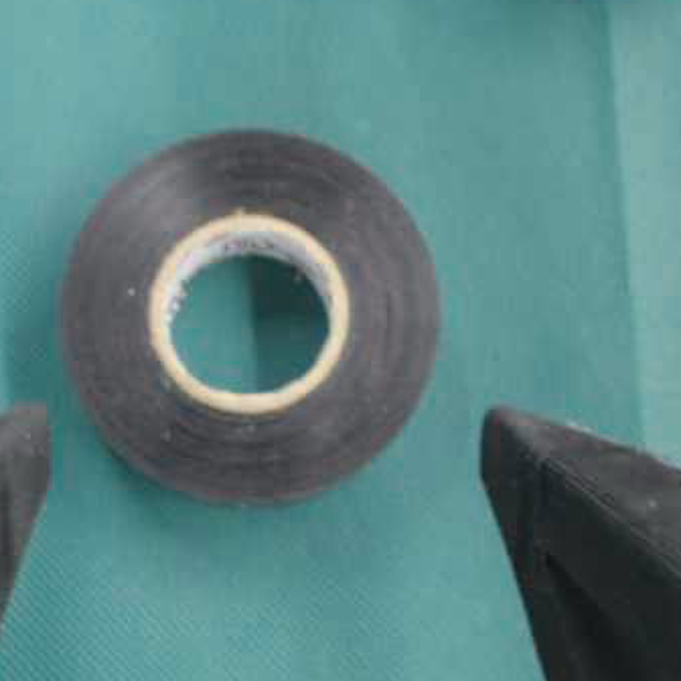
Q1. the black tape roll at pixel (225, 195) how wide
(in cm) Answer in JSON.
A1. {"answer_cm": 6.9}

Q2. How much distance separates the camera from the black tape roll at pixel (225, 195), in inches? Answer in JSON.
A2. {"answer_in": 9.4}

